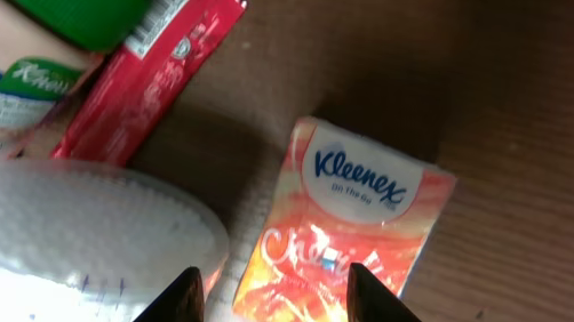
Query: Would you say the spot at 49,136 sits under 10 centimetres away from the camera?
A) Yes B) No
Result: B
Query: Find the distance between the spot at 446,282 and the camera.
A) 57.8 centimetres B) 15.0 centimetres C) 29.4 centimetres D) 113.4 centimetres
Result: B
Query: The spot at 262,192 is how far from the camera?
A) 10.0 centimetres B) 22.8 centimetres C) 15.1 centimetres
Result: C
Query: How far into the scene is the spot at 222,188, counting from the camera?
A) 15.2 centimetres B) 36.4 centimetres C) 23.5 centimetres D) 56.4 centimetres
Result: A
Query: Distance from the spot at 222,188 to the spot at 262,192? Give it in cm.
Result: 1.7 centimetres
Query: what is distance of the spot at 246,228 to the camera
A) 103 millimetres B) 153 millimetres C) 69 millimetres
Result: B
